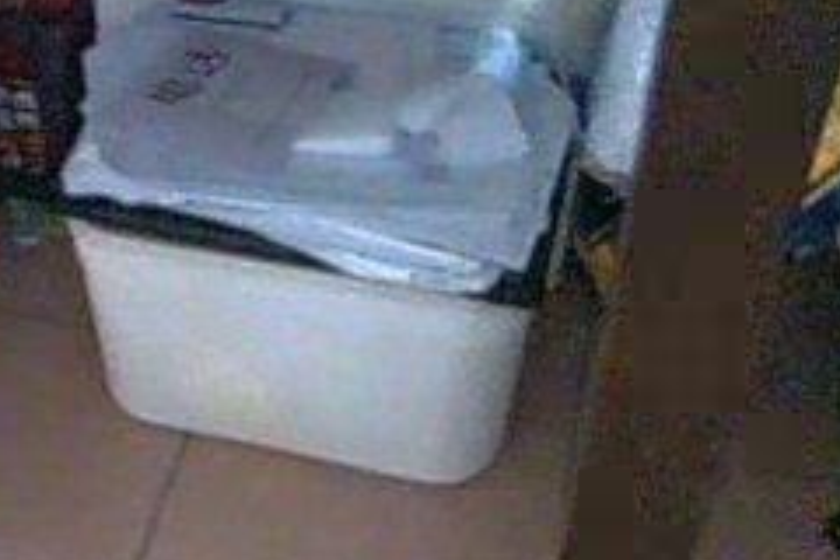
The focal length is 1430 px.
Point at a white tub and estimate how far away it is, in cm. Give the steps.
Location: (341, 369)
Edges: (95, 321), (508, 402)
Apparent size = sqrt((508 - 95)^2 + (402 - 321)^2) = 421 px
Real size ≈ 28.6 cm
Depth = focal length * real size / apparent size = 1430 * 28.6 / 421 = 97.1 cm
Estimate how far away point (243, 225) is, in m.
0.88
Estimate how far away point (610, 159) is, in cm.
92.8
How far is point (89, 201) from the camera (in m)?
0.91
